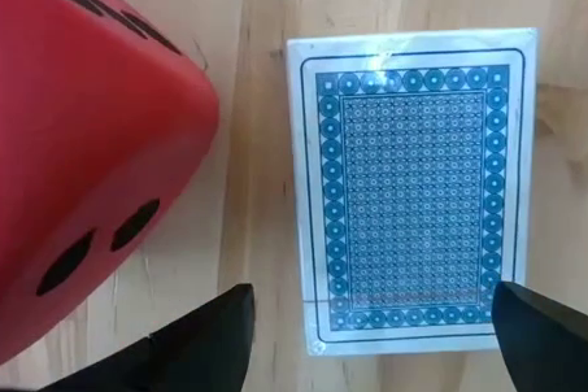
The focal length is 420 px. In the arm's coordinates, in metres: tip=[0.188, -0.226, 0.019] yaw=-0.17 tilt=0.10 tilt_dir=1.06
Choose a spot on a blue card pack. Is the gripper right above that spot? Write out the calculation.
Blue card pack: pixel (409, 190)
Spot straight below the gripper: (371, 278)
Error right in the image ≈ 0.011 m
Error up in the image ≈ 0.026 m
Image right, in the arm's axes = (cos(yaw), sin(yaw)) = (cos(-0.17), sin(-0.17)) = (0.986, -0.169)
Image up, in the arm's axes = (-sin(yaw), cos(yaw)) = (0.169, 0.986)
Move = error right * image right + error up * image up = 0.011 * (0.986, -0.169) + 0.026 * (0.169, 0.986) = (0.015, 0.024) m
New position = tip + move = (0.188, -0.226) + (0.015, 0.024) = (0.203, -0.202) m
Distance to move = sqrt(0.015^2 + 0.024^2) = 0.028 m
Lined up (within 0.02 m)? 0.028 >= 0.02, so no
